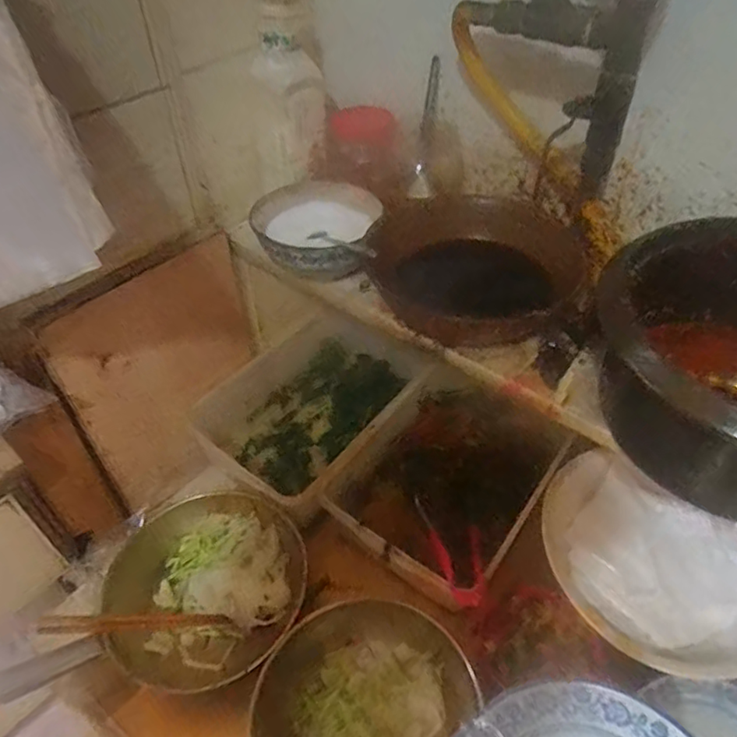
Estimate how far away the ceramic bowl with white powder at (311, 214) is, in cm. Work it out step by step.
Endpoints: (248, 214), (382, 213)
True size ≈ 14.6 cm
Size in the image = √((382 - 248)² + (214 - 213)²) = 134 px
Focal length ≈ 570 px
Distance = focal length · true size / size in the image = 570 · 14.6 / 134 = 62.1 cm
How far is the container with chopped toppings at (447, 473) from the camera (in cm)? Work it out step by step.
Endpoints: (511, 396), (392, 571)
True size ≈ 27.4 cm
Size in the image = √((511 - 392)² + (571 - 396)²) = 212 px
Distance = focal length · true size / size in the image = 570 · 27.4 / 212 = 73.7 cm
